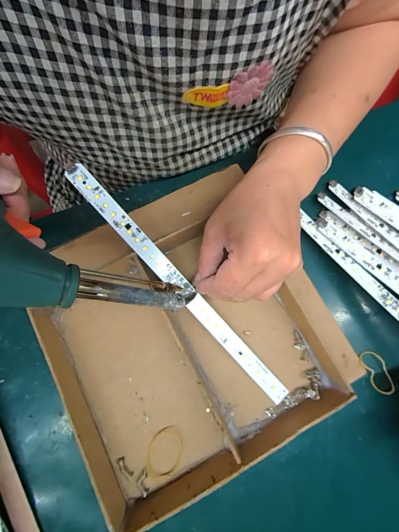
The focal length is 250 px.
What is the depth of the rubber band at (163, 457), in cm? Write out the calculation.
Endpoints: (169, 426), (159, 479)
Physical span ≈ 4.9 cm
Span in pixels = √((169 - 159)² + (479 - 426)²) = 54 px
Distance = focal length × physical span / span in pixels = 250 × 4.9 / 54 = 22.7 cm
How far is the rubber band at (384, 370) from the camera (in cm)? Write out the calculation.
Endpoints: (366, 350), (389, 396)
Physical span ≈ 4.9 cm
Span in pixels = √((389 - 366)² + (396 - 350)²) = 51 px
Distance = focal length × physical span / span in pixels = 250 × 4.9 / 51 = 24.0 cm
